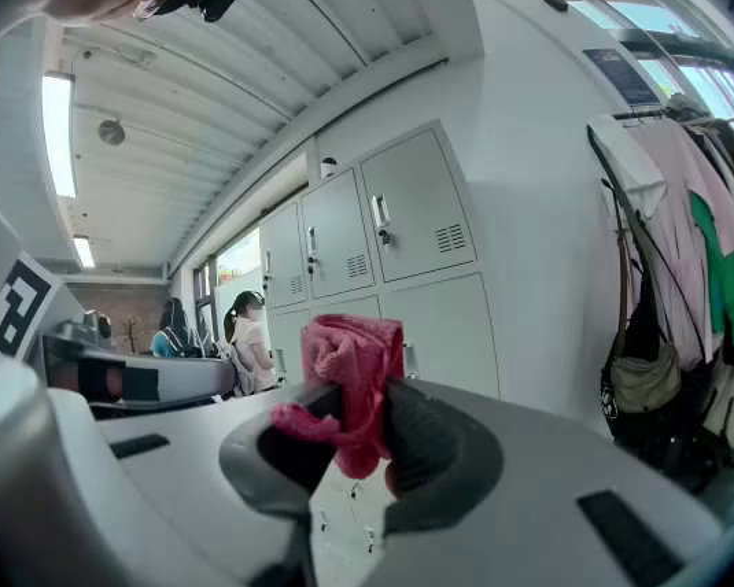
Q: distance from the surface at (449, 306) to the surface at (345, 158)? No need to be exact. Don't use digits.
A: one hundred eighteen centimetres
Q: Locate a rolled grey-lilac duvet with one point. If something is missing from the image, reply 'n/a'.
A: n/a
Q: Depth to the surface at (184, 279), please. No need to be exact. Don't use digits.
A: two hundred eighty-six centimetres
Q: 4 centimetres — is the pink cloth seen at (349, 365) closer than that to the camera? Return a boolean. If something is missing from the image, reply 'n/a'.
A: false
